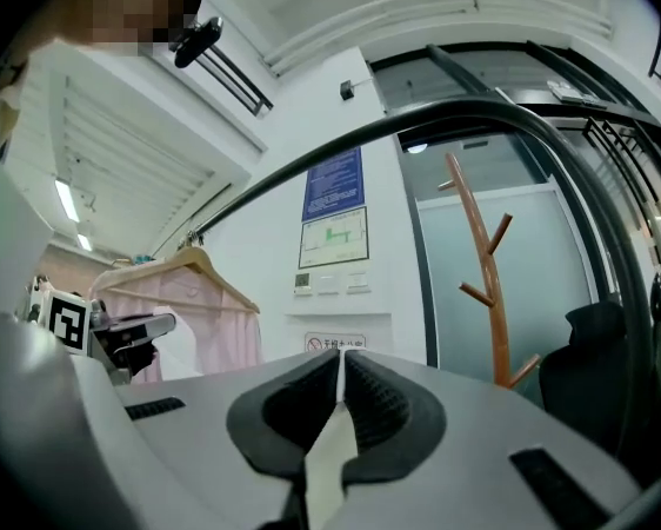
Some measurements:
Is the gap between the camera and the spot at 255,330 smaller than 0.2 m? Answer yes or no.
No.
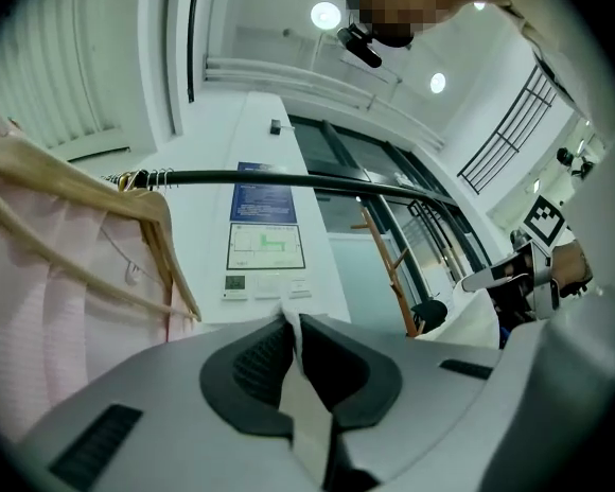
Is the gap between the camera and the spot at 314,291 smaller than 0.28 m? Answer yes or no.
No.
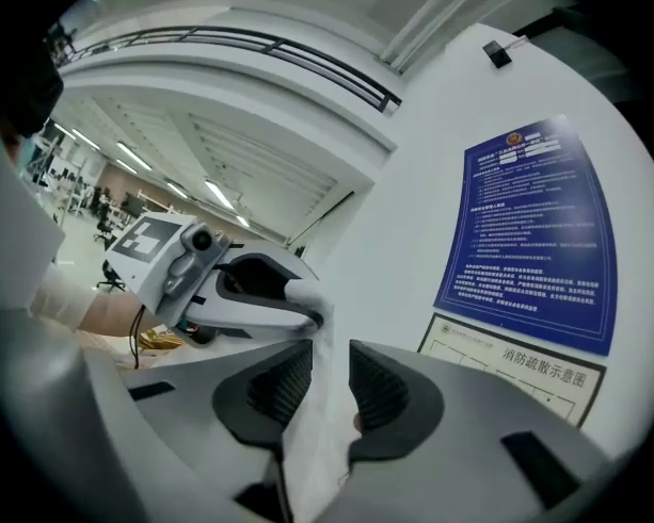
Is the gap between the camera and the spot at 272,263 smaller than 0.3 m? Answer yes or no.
Yes.
